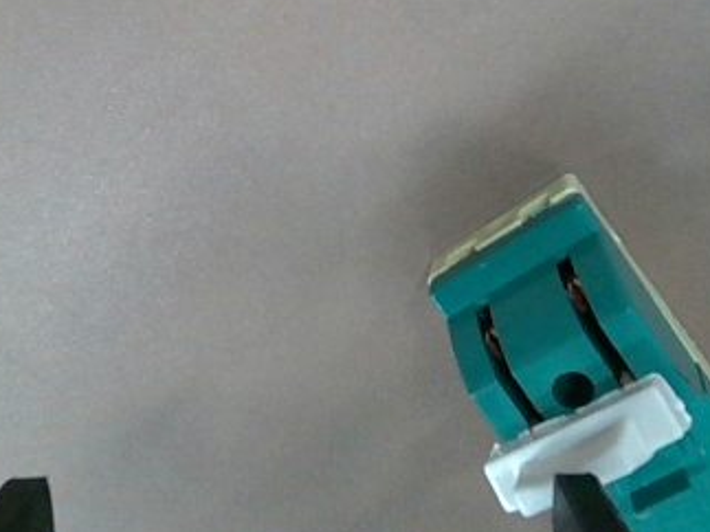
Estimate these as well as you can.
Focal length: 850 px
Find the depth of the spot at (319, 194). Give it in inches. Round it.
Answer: 9 inches
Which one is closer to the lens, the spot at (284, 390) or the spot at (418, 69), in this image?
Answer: The spot at (418, 69)
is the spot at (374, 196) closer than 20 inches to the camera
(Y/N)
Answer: Y
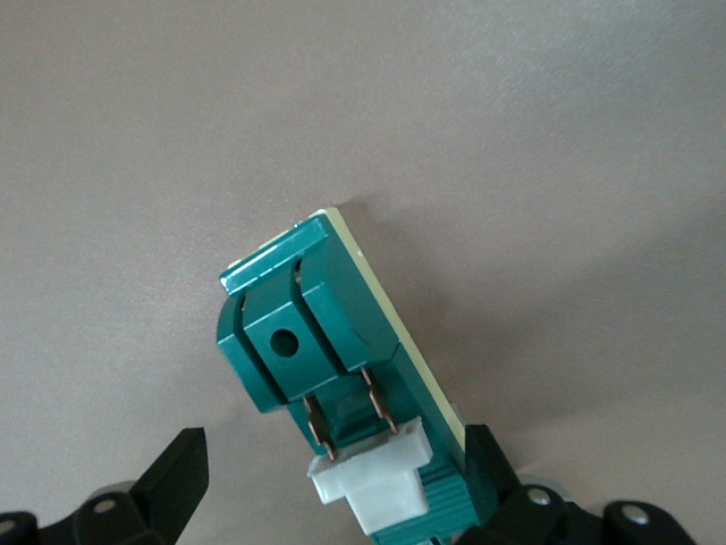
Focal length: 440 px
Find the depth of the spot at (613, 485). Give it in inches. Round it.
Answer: 7 inches
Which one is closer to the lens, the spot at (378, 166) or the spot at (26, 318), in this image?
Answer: The spot at (378, 166)
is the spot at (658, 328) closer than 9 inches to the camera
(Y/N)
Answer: Y
